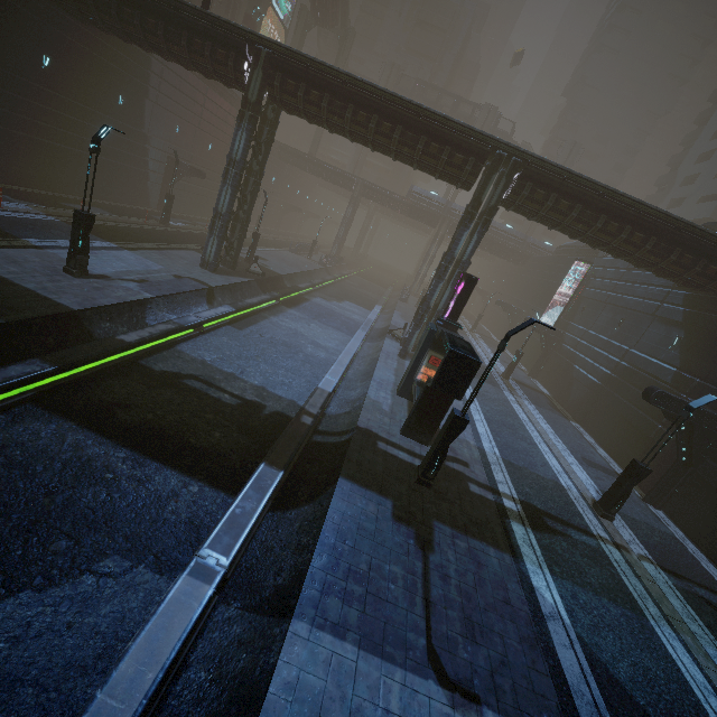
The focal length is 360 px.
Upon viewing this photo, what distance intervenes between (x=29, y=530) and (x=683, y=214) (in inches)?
2584

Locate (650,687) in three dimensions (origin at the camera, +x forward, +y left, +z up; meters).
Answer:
(7.47, -6.08, -6.85)

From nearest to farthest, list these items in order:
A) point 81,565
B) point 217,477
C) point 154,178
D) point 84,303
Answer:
point 81,565 < point 217,477 < point 84,303 < point 154,178

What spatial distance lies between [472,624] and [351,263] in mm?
60522

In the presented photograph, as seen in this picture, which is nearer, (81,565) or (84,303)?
(81,565)

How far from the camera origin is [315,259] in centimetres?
4794

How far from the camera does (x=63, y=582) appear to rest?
600cm

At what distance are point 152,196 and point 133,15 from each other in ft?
54.8

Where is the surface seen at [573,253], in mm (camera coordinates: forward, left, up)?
(38500, -23040, 11249)

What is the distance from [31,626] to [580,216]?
919 inches

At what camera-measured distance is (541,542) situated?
34.6ft

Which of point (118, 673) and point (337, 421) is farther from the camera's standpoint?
point (337, 421)

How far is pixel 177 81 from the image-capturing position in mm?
30000

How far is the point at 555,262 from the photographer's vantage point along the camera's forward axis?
41312 mm

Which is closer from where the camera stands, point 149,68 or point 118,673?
point 118,673

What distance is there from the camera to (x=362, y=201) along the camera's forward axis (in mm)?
71062

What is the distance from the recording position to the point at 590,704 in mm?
6602

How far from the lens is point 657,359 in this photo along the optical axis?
69.5 feet

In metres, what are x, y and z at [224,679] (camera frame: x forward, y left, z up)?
(5.43, 2.03, -4.86)

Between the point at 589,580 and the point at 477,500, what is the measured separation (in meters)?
3.39

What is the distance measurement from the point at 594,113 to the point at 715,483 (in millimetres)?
76655

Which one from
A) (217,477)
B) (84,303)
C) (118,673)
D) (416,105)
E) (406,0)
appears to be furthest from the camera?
(406,0)

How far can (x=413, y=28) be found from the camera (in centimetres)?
6581
